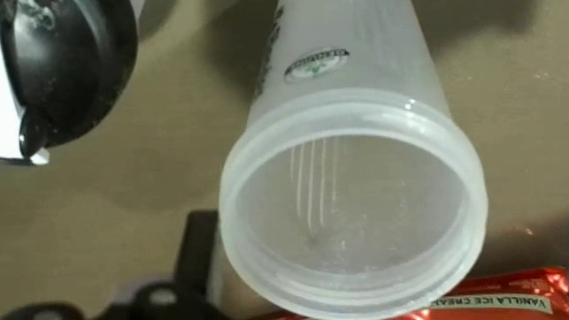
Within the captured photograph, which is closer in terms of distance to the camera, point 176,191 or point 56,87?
point 56,87

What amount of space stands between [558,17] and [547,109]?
0.06 metres

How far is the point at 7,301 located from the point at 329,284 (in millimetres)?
437

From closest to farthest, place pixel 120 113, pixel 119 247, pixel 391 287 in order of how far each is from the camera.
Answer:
pixel 391 287
pixel 120 113
pixel 119 247

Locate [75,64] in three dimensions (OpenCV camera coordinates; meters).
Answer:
(-0.072, -0.033, 0.225)

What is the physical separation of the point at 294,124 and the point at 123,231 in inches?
13.71

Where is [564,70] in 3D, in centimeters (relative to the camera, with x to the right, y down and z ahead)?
(16.5, -5.3, 38.6)

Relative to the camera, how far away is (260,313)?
0.53 metres

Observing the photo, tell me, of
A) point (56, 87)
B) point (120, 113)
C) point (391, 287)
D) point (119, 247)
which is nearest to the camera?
point (391, 287)

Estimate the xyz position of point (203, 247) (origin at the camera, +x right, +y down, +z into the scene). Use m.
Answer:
(-0.018, 0.019, 0.139)

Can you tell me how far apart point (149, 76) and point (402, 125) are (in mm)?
269

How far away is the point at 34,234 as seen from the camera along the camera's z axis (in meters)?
0.49

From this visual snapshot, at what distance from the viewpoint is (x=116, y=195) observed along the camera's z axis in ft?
1.51

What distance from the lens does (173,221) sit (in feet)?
1.56

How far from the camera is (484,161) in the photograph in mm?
430

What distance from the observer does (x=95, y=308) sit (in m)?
0.54

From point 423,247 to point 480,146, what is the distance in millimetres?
254

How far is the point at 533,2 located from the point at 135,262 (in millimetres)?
334

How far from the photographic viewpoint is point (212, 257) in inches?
5.32

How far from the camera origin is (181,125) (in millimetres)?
421

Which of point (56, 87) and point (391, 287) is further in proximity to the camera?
point (56, 87)

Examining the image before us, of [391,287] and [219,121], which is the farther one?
[219,121]

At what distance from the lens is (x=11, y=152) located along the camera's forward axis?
0.743ft
